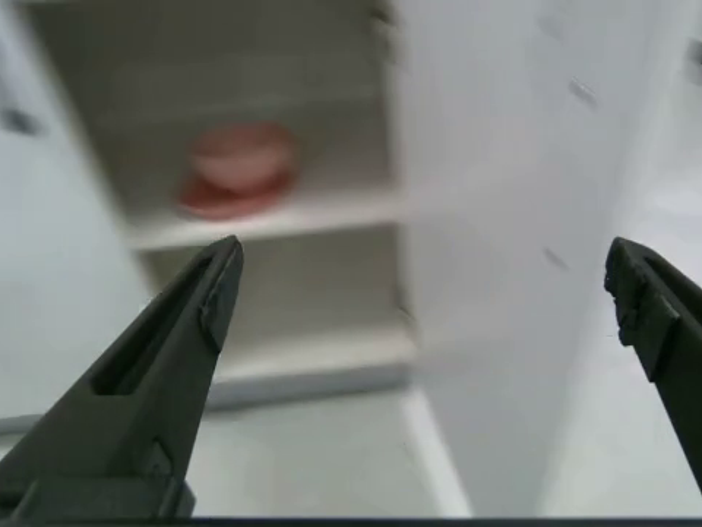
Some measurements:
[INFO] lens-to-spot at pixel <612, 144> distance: 22cm
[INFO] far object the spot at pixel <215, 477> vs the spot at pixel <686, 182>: the spot at pixel <686, 182>
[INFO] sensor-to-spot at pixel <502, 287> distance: 39cm
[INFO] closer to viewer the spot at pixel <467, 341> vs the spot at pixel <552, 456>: the spot at pixel <552, 456>
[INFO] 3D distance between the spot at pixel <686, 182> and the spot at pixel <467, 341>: 127cm
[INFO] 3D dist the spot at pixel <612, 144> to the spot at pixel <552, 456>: 25cm
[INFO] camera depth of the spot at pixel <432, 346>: 66cm
